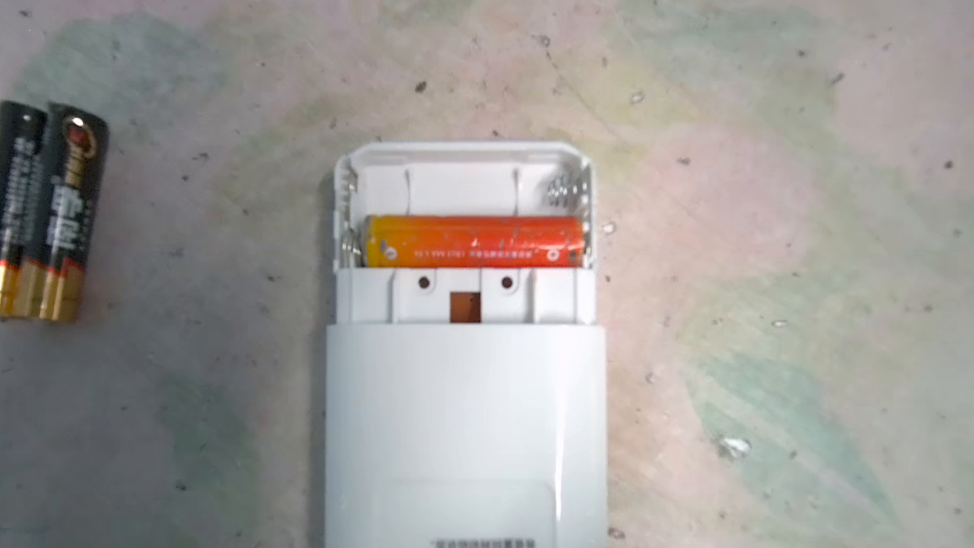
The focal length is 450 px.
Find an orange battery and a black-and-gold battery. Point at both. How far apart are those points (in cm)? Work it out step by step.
Orange battery: at (405, 240), depth ≈ 9.1 cm
Black-and-gold battery: at (75, 144), depth ≈ 9.8 cm
Offset across the image ≈ 7.4 cm
Depth offset = 9.8 - 9.1 = 0.7 cm
Total distance = sqrt(offset across the image^2 + depth offset^2) = sqrt(7.4^2 + 0.7^2) = 7.4 cm
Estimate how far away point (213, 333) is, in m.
0.103
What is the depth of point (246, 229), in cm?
10.4
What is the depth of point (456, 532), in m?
0.082
